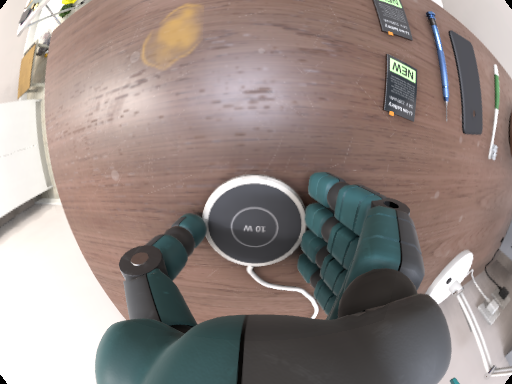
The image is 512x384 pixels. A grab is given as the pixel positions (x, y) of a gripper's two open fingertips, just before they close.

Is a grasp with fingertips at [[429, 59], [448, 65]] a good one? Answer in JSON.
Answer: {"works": true}

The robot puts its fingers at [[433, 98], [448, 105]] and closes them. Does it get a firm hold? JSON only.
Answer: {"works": false, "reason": "slips"}

